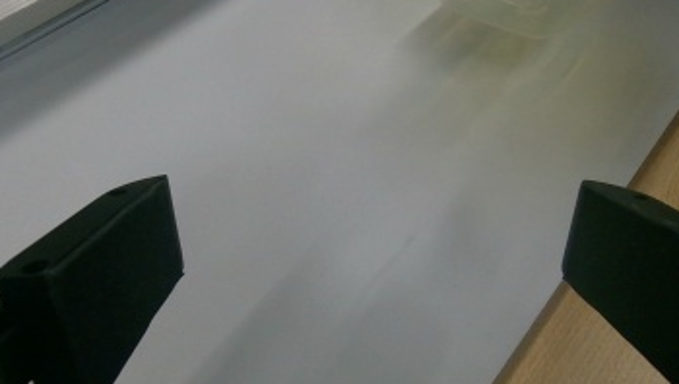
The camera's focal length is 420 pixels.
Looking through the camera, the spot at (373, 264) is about 13.7 cm away.
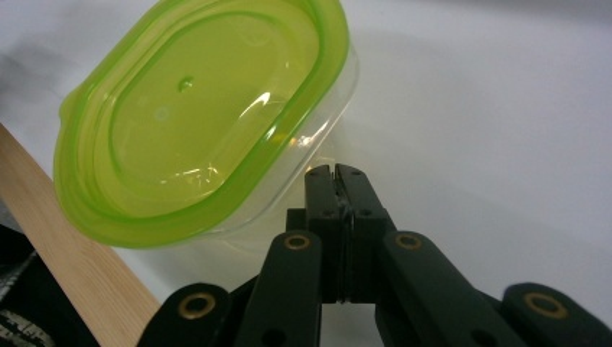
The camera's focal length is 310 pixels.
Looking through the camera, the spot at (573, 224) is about 10.8 cm away.
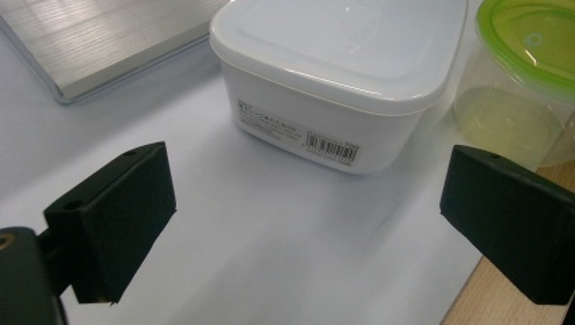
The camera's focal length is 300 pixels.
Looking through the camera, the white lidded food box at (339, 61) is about 12.6 cm away.
